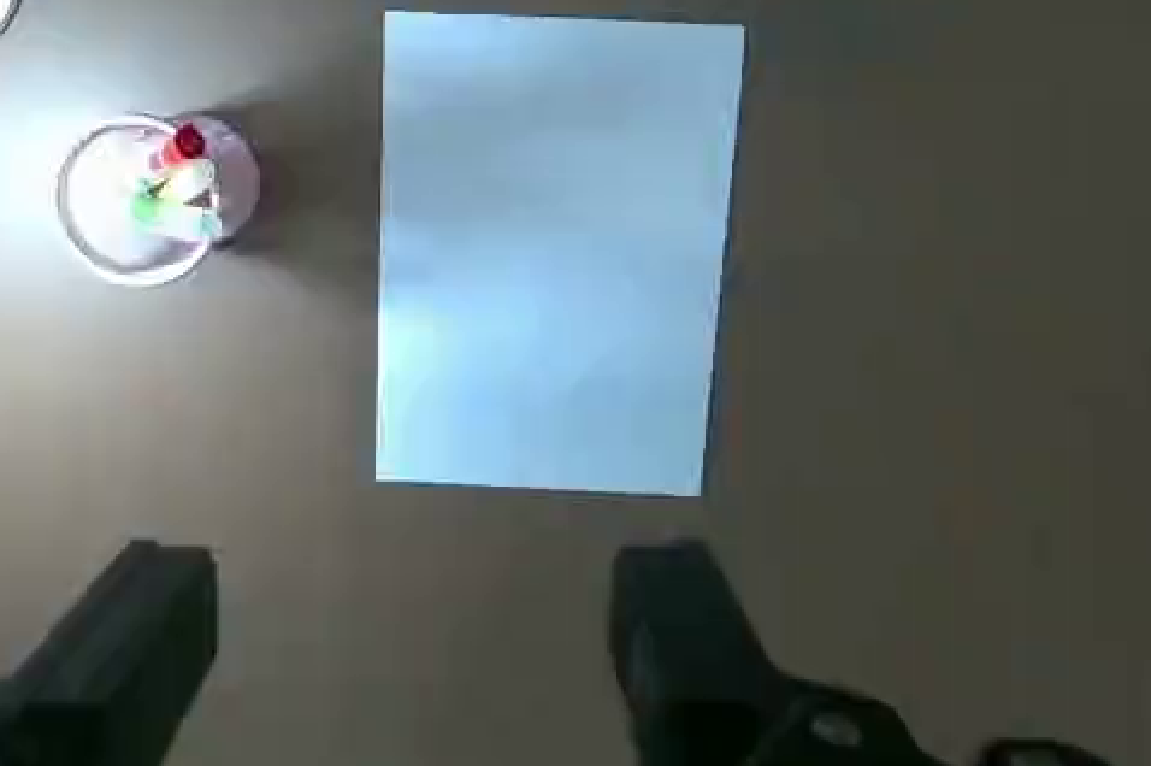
> What is the length of the paper sheet @ (557, 251) at its widest or tallest, whichever is longer, in centimetres? Roughly is fine.
My estimate is 30 centimeters.
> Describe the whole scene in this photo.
A brownish-grey surface is seen from above, with a pale blue-white sheet of paper lying on it and a light-coloured cup holding a few colourful items to its left. Bright light comes in from the left side, leaving the right side darker. Two dark gripper fingers reach in from the bottom of the picture.
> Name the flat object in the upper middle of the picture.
It is a sheet of paper.
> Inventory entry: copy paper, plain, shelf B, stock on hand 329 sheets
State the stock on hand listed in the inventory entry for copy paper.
The stock on hand is 329 sheets.
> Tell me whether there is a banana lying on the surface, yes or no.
No, there is no banana.
